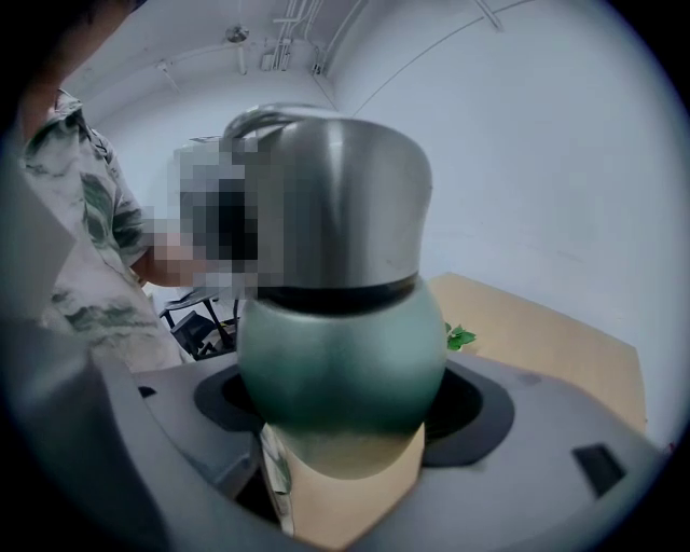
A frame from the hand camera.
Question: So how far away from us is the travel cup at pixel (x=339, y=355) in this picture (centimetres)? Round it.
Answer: Maybe 6 cm.

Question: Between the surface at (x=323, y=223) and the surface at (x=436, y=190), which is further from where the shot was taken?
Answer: The surface at (x=436, y=190), it's more distant.

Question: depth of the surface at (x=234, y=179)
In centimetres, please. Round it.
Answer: 7 cm from the camera.

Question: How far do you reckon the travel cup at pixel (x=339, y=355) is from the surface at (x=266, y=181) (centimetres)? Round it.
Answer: roughly 8 cm

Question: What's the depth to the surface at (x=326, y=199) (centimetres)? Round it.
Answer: Looks like 7 cm.

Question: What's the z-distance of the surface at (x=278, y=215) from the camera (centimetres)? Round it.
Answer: Close to 7 cm.

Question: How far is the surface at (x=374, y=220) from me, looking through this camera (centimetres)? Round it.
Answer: 7 cm, roughly.

